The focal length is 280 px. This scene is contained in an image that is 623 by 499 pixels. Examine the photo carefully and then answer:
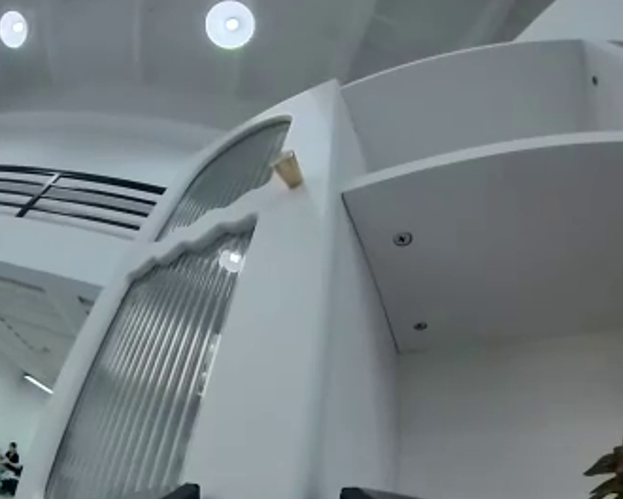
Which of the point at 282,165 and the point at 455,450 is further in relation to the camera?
the point at 455,450

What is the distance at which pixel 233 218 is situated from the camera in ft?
0.793

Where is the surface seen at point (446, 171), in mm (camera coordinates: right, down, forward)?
(92, -57, 202)

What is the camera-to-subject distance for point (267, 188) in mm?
230

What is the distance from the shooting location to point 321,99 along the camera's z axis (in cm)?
34.4

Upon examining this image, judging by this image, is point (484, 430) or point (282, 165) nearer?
point (282, 165)

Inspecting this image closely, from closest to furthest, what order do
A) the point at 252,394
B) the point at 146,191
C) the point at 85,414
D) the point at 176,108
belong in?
the point at 252,394
the point at 85,414
the point at 146,191
the point at 176,108

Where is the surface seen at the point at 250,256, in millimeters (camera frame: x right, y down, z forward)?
(-35, 3, 163)

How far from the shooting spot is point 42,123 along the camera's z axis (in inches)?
123.20

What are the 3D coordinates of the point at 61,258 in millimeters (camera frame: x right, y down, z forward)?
(-1800, -74, 1682)

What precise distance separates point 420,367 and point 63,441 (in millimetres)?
404

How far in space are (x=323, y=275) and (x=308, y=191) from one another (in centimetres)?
8.3

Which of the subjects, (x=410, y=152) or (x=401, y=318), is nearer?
(x=401, y=318)

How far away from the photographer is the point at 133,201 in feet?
8.282

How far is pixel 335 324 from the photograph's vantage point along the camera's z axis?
0.416ft

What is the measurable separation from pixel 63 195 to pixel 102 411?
3.191m

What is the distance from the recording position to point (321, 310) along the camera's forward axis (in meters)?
0.123

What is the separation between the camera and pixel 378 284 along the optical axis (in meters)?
0.280

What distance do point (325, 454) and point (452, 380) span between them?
281 millimetres

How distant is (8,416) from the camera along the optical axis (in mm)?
3046

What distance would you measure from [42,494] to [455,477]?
40.7cm

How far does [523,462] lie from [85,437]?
0.420 metres

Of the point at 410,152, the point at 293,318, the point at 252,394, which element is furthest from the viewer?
the point at 410,152
